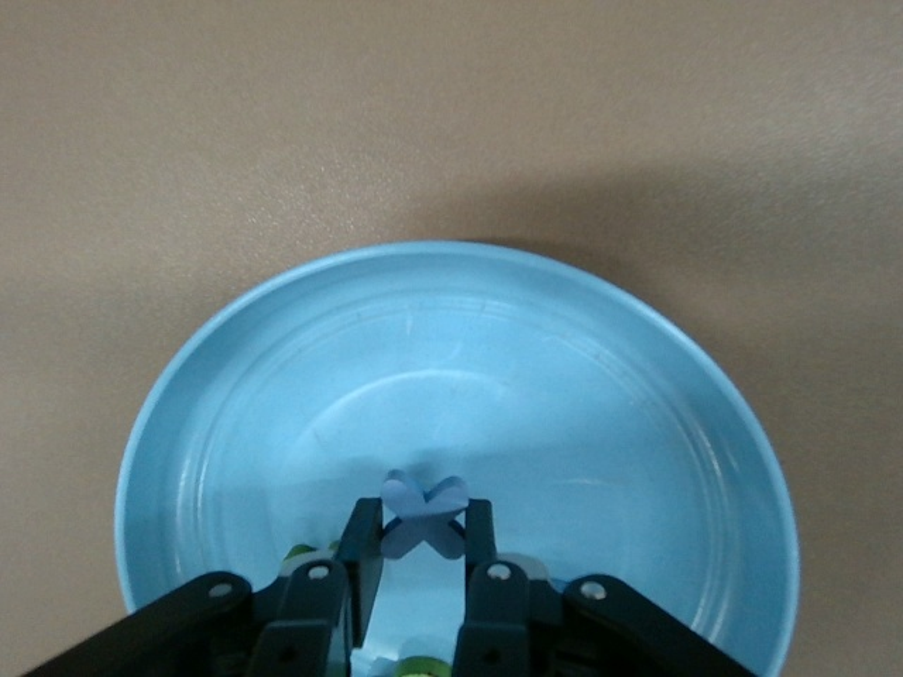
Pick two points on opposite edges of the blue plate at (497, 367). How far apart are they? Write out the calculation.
Real size ≈ 17.5 cm
Edge pixels: (143, 409), (780, 475)
Apparent size = sqrt((780 - 143)^2 + (475 - 409)^2) = 640 px
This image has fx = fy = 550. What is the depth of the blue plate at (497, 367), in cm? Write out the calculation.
Distance = focal length * real size / apparent size = 550 * 17.5 / 640 = 15.0 cm
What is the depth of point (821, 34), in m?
0.144
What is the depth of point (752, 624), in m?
0.158
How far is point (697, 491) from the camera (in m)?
0.164
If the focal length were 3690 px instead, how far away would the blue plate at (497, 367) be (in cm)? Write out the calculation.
Distance = focal length * real size / apparent size = 3690 * 17.5 / 640 = 100.9 cm
